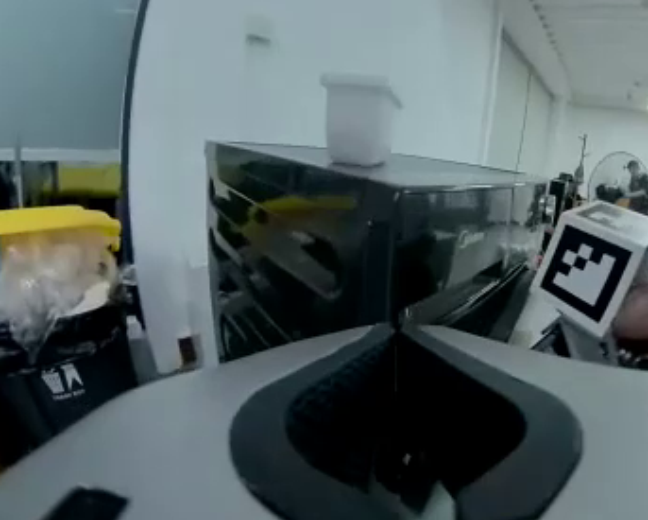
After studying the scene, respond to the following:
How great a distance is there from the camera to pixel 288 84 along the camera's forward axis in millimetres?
951

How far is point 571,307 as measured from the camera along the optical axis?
0.483 ft

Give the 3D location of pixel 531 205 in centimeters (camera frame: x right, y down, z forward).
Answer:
(30.9, -6.9, 35.0)

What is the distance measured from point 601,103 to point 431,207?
6380 mm

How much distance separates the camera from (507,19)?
1764 millimetres

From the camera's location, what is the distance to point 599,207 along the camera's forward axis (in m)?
0.155

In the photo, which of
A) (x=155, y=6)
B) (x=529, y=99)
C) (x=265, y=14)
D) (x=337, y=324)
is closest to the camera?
(x=337, y=324)

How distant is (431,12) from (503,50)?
5.615ft

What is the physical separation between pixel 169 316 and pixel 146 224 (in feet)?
1.154

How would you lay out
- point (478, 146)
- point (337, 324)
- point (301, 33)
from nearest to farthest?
1. point (337, 324)
2. point (301, 33)
3. point (478, 146)

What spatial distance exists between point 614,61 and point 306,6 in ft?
14.319

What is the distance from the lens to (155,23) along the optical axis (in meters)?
0.623

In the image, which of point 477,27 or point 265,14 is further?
point 477,27

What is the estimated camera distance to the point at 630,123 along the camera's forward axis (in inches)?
112.36

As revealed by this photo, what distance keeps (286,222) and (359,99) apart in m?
0.152

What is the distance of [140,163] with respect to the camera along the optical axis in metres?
0.796

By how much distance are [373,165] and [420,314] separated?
16.6 centimetres

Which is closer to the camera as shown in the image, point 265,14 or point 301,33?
point 265,14

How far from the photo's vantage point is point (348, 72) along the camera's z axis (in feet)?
3.496

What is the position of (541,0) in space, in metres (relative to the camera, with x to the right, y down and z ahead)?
(2.064, -2.475, 1.498)

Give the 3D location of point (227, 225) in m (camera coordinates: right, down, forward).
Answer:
(-0.156, -0.051, 0.465)

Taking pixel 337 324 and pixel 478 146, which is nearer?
pixel 337 324

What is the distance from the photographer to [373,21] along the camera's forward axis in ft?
3.295
